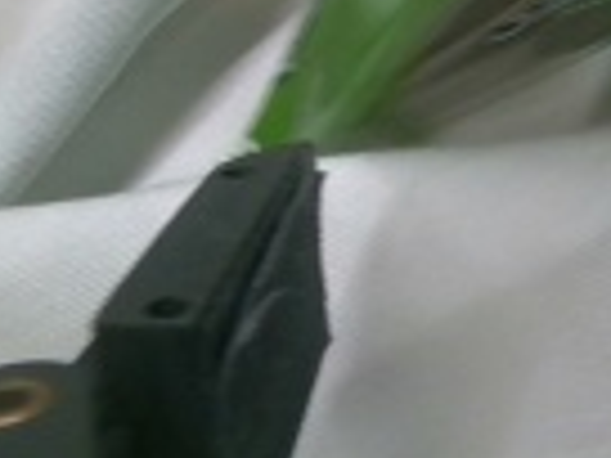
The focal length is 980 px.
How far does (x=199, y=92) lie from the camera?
0.171 m

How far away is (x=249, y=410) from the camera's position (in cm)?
8.0

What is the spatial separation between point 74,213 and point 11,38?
0.038 m

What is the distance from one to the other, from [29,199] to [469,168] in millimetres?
77

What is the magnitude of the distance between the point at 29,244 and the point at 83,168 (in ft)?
0.076

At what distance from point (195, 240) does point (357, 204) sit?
52 mm

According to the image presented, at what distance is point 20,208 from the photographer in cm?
15.3

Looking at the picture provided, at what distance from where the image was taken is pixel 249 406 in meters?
0.080

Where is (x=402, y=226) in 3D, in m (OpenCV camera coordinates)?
(0.013, 0.000, 0.132)

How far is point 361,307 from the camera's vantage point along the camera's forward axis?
0.135 meters

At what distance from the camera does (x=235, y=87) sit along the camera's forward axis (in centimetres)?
17.1

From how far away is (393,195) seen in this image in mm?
132

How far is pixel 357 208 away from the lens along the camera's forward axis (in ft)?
0.439

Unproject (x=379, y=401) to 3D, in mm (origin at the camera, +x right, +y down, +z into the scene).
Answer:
(11, 23, 135)

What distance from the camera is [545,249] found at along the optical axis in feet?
0.400

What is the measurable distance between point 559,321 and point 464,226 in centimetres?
1.8

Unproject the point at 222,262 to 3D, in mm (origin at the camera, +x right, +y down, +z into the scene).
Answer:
(-6, 3, 80)
